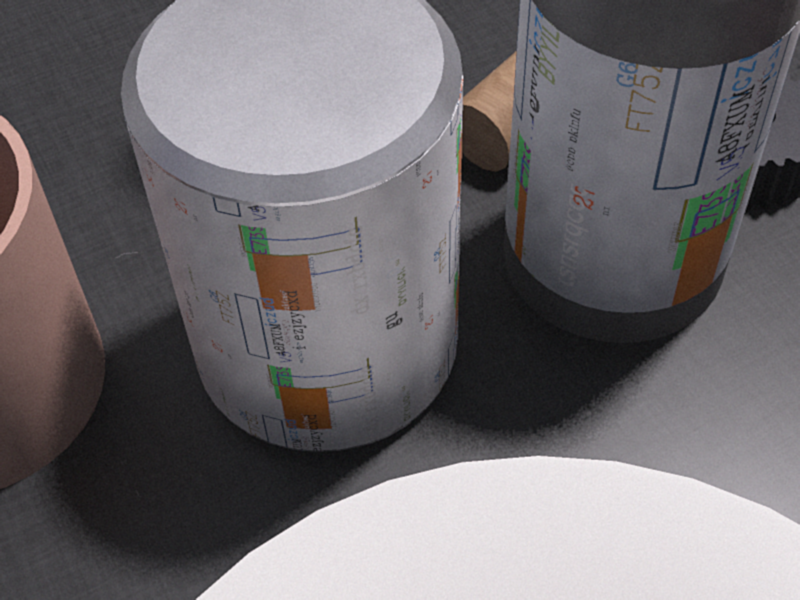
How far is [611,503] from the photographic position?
0.305m

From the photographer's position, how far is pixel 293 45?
0.270m

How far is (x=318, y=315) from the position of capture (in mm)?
281

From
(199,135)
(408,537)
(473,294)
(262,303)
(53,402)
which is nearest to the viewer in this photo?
(199,135)

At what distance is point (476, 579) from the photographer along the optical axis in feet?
0.989

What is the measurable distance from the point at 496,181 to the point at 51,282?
148 mm

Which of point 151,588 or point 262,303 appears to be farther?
point 151,588

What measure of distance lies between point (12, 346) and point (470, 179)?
0.156m

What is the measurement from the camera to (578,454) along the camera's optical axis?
33.4 centimetres

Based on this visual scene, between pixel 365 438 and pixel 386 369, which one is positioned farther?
pixel 365 438

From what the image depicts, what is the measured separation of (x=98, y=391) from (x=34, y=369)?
0.128 ft

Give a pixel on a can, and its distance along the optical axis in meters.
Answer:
(306, 206), 0.250 meters

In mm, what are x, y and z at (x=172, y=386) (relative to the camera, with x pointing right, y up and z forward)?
(-64, -24, 350)

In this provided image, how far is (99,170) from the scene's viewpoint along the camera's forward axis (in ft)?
1.306

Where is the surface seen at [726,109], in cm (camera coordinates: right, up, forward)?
(7.4, 4.3, 28.2)

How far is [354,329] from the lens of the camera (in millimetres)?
288

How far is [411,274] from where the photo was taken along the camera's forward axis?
0.284 m
